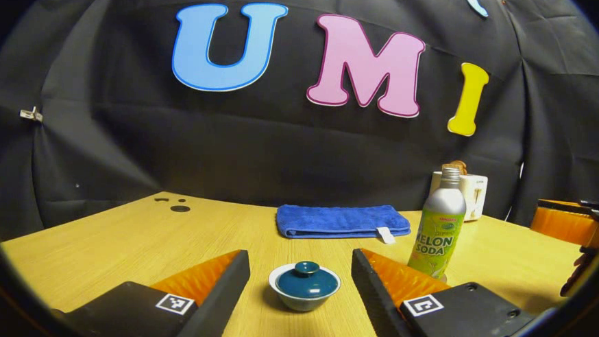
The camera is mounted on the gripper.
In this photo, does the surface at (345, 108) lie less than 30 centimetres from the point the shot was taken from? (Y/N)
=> N
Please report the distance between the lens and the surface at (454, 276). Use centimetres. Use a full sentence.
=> The range from the camera to the surface at (454, 276) is 23.6 centimetres.
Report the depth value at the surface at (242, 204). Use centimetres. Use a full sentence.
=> Measured from the camera, the surface at (242, 204) is 65.8 centimetres away.
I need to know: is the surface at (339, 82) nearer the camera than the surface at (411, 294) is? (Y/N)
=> N
